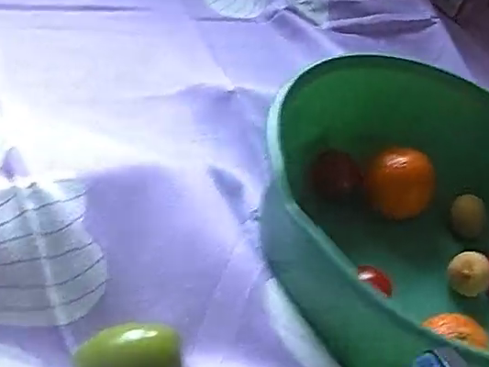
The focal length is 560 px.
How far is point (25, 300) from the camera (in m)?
0.239
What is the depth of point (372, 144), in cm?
33.8
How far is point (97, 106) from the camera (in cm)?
35.0
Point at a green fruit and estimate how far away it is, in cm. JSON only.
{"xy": [129, 360], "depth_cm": 21.3}
